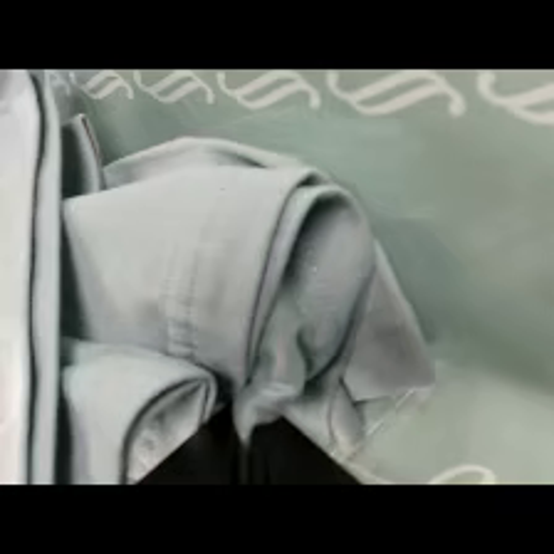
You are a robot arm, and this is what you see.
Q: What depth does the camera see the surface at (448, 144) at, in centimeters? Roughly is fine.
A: Looks like 12 cm.
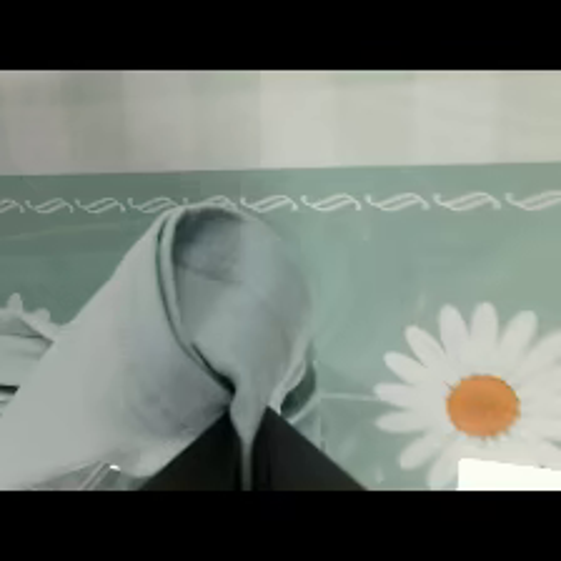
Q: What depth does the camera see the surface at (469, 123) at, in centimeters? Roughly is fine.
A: Looks like 29 cm.
